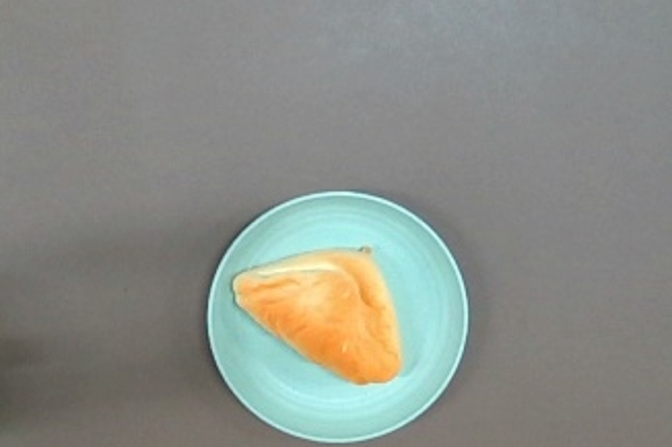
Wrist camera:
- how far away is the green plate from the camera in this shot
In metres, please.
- 0.620 m
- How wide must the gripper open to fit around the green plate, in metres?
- 0.204 m
